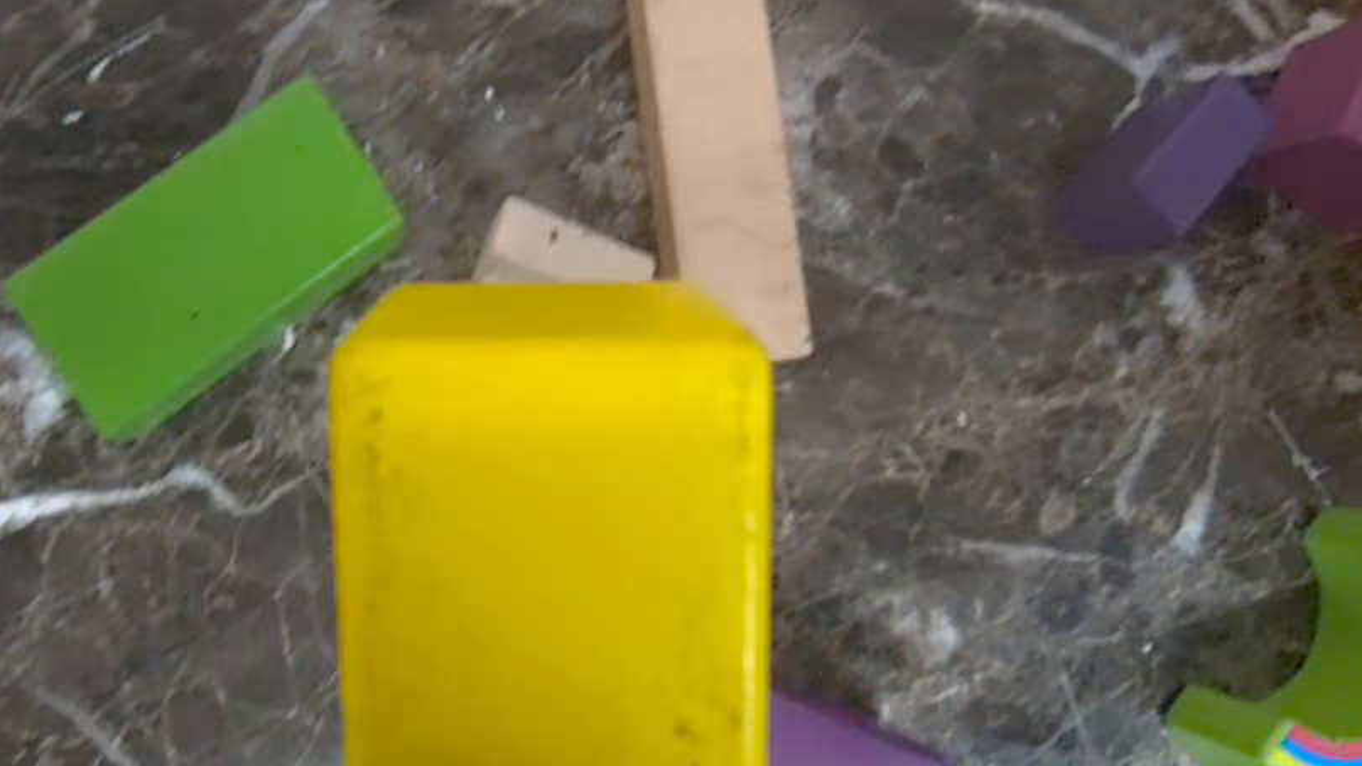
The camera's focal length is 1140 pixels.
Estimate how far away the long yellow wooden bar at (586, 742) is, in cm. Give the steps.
Physical size ≈ 2.8 cm
Endpoints: (347, 746), (768, 739)
Size in pixels = √((768 − 347)² + (746 − 739)²) = 421 px
Depth = focal length × physical size ÷ size in pixels = 1140 × 2.8 ÷ 421 = 7.6 cm
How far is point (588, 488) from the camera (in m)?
0.072
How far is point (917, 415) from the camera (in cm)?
23.6
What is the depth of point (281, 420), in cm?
21.8
